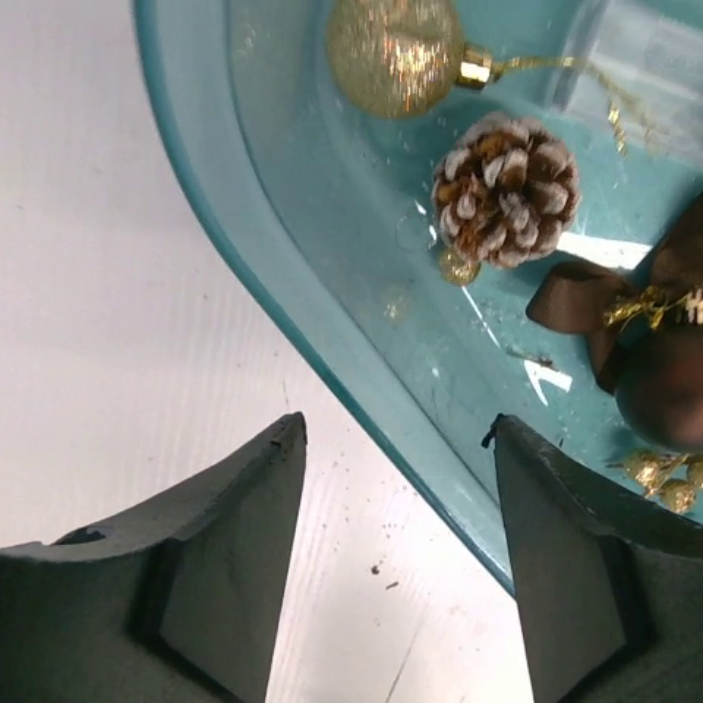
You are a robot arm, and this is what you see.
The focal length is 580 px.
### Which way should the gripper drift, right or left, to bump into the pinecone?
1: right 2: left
1: right

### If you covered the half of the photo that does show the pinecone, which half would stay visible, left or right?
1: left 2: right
1: left

